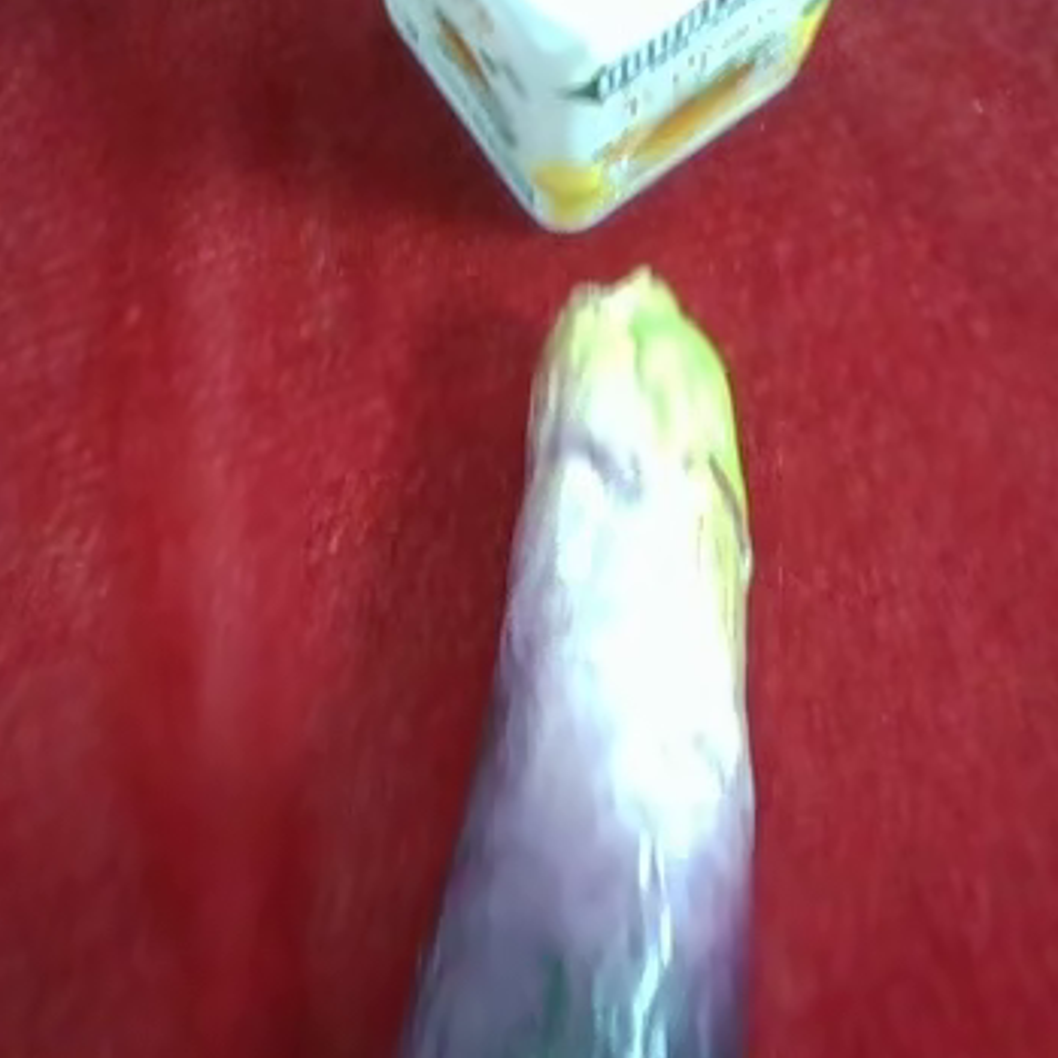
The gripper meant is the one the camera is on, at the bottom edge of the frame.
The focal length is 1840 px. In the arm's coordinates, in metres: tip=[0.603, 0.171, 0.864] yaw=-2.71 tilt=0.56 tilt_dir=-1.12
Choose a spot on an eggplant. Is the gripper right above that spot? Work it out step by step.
Eggplant: at (598, 886)
Where the gripper would land: (550, 986)
Gap right in the image ≈ 0.006 m
Gap up in the image ≈ 0.010 m
Image right, in the arm's axes = (cos(yaw), sin(yaw)) = (cos(-2.71), sin(-2.71)) = (-0.908, -0.418)
Image up, in the arm's axes = (-sin(yaw), cos(yaw)) = (0.418, -0.908)
Move = gap right · image right + gap up · image up = 0.006 · (-0.908, -0.418) + 0.010 · (0.418, -0.908) = (-0.001, -0.012) m
Target = tip + move = (0.603, 0.171) + (-0.001, -0.012) = (0.602, 0.159) m
Length of the move = √((-0.001)² + (-0.012)²) = 0.012 m
Lined up (within 0.02 m)? 0.012 < 0.02, so yes
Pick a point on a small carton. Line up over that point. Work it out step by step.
Small carton: at (616, 25)
Where the gripper would land: (550, 986)
Gap right in the image ≈ 0.008 m
Gap up in the image ≈ 0.088 m
Image right, in the arm's axes = (cos(yaw), sin(yaw)) = (cos(-2.71), sin(-2.71)) = (-0.908, -0.418)
Image up, in the arm's axes = (-sin(yaw), cos(yaw)) = (0.418, -0.908)
Move = gap right · image right + gap up · image up = 0.008 · (-0.908, -0.418) + 0.088 · (0.418, -0.908) = (0.030, -0.083) m
Target = tip + move = (0.603, 0.171) + (0.030, -0.083) = (0.633, 0.088) m
Length of the move = √(0.030² + (-0.083)²) = 0.088 m
Lined up before moving (within 0.02 m)? 0.088 ≥ 0.02, so no
